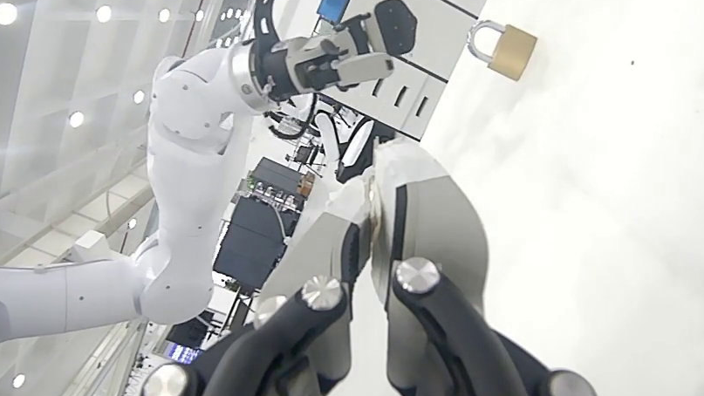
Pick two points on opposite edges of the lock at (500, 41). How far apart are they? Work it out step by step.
Real span ≈ 4.4 cm
Edges: (489, 68), (508, 24)
Span in pixels = √((508 − 489)² + (68 − 24)²) = 48 px
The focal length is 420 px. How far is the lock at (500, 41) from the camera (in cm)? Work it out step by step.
Depth = focal length × real span / span in pixels = 420 × 4.4 / 48 = 38.5 cm
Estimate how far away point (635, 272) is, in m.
0.193
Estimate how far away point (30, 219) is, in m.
4.625
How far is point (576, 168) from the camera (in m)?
0.265
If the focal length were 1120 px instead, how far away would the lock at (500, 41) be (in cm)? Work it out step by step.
Depth = focal length × real span / span in pixels = 1120 × 4.4 / 48 = 102.7 cm
